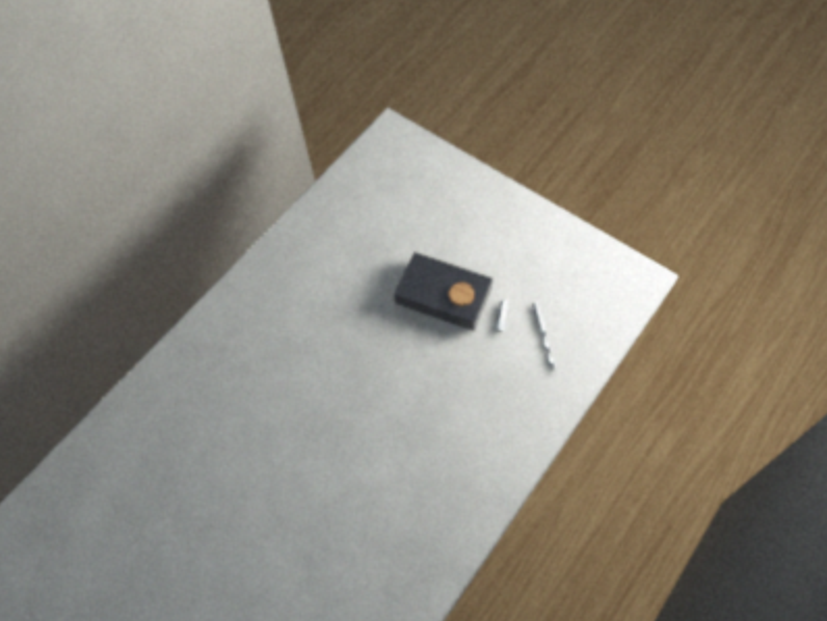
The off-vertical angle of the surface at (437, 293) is 90°.
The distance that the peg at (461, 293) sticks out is 7 mm.
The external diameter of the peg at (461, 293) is 31 mm.
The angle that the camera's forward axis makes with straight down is 26°.
